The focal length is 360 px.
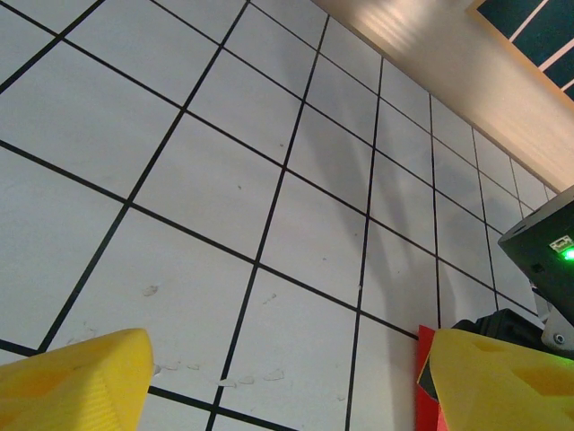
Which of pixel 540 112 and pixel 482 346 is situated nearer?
pixel 482 346

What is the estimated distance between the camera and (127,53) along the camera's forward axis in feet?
0.941

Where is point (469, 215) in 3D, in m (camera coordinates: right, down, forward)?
(0.241, -0.002, 0.462)

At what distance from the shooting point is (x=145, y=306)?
0.215 m

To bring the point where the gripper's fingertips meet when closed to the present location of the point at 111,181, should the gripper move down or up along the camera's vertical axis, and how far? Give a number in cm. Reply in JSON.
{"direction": "up", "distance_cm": 5.8}

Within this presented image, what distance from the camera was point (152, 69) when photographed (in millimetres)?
293

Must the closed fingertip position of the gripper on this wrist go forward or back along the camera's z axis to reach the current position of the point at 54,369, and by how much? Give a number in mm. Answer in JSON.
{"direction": "back", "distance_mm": 22}

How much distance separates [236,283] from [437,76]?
0.493 m

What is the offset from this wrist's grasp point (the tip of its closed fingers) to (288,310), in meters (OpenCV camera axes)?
(0.001, 0.035, 0.171)

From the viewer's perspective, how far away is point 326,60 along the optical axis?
439mm

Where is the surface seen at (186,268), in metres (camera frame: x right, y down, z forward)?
(-0.066, 0.034, 0.237)

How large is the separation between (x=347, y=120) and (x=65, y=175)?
0.293 meters

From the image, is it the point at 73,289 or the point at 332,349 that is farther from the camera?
the point at 332,349

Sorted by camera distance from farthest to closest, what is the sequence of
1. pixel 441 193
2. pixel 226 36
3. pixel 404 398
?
pixel 441 193 > pixel 226 36 > pixel 404 398

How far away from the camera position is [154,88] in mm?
286

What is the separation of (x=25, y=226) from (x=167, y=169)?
0.096 meters

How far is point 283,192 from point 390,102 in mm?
257

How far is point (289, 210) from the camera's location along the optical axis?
30.5 cm

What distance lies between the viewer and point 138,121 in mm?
265

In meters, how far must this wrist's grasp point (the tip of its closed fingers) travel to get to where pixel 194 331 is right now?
0.147

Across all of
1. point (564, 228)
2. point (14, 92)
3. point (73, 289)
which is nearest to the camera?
point (564, 228)

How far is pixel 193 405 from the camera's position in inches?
8.08

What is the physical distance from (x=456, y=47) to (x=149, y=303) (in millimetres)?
546

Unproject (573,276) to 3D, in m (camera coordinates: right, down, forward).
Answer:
(0.110, 0.022, 0.134)

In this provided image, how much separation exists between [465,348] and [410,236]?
31.4 cm

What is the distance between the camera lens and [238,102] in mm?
328

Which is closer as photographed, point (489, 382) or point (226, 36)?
point (489, 382)
